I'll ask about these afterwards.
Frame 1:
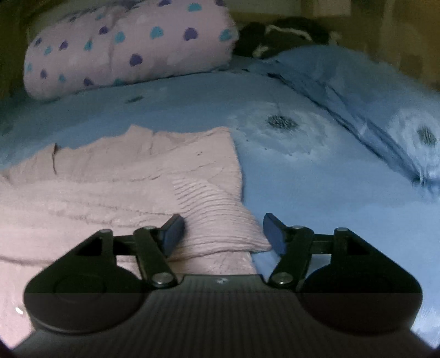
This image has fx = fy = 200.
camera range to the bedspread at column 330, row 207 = 17.7 cm
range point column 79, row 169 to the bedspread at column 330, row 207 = 31.2 cm
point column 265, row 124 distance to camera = 30.9 cm
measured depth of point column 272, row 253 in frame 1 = 13.0 cm
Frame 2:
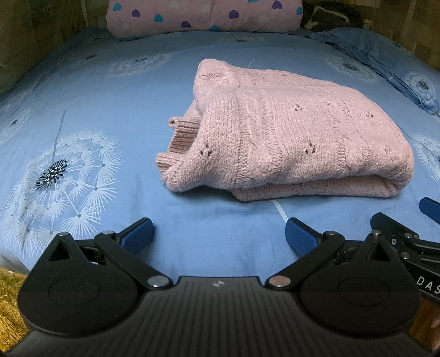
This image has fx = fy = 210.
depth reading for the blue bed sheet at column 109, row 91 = 35.0 cm
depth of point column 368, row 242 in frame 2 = 7.1 cm
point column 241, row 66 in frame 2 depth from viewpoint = 39.6 cm
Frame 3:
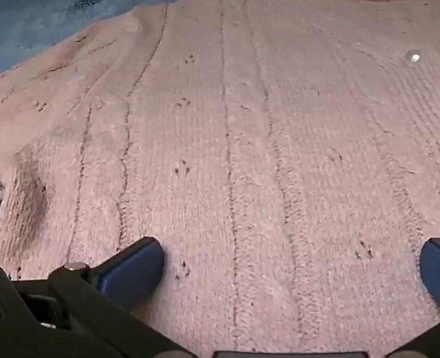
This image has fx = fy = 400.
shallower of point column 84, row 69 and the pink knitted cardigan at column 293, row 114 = the pink knitted cardigan at column 293, row 114
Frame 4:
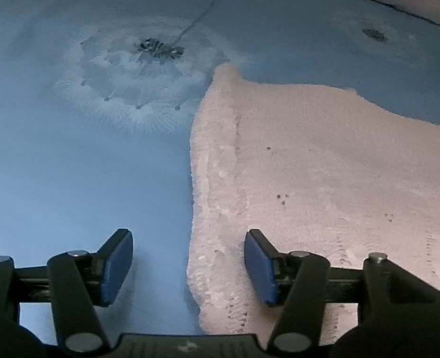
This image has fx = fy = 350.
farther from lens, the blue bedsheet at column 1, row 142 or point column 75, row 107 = point column 75, row 107
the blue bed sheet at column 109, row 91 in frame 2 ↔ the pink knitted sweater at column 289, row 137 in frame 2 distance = 37.2 cm
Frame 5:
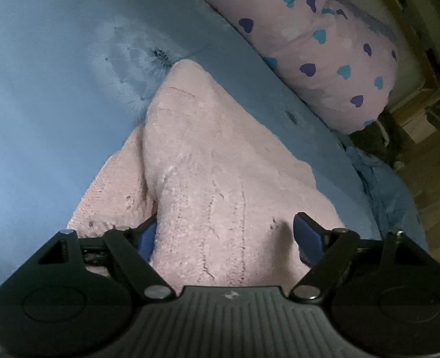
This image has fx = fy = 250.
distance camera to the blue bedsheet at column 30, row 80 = 14.1 cm
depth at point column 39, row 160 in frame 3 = 19.0 cm
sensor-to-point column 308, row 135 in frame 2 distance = 13.6 cm
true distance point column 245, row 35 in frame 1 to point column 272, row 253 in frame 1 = 109.4 cm
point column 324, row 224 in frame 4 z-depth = 18.7 cm
